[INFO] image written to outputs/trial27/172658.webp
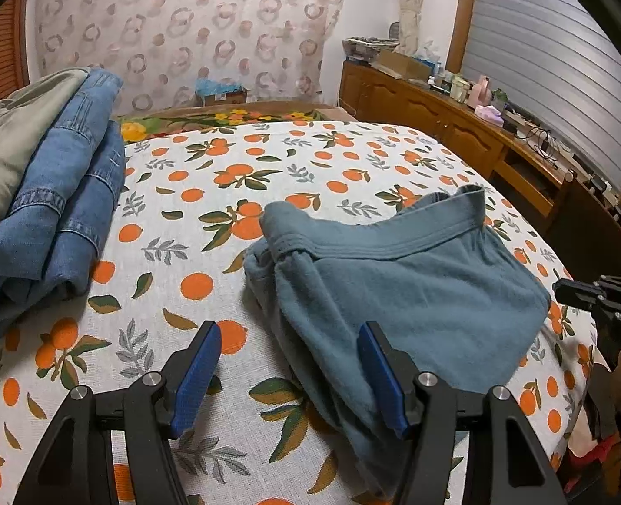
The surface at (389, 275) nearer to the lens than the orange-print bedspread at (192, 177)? yes
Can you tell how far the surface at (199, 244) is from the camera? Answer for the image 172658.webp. approximately 17.4 cm
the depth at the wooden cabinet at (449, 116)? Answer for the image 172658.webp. approximately 116.6 cm
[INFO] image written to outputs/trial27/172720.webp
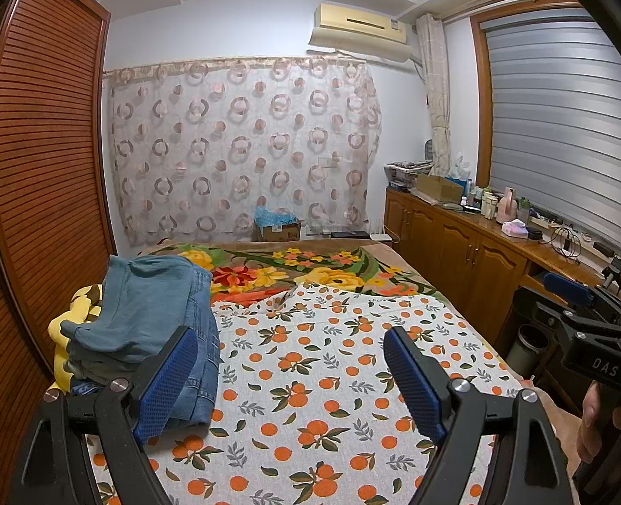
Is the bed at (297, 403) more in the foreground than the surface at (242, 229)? yes
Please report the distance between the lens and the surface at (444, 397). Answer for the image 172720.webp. approximately 6.5 cm
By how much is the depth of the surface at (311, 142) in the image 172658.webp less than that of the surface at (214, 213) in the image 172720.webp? 171.5 cm
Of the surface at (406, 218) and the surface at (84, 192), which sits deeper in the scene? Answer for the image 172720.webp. the surface at (406, 218)
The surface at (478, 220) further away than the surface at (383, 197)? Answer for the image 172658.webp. no
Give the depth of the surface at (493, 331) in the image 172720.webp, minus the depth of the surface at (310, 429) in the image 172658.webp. 110.1 cm
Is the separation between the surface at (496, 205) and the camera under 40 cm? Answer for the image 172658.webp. yes
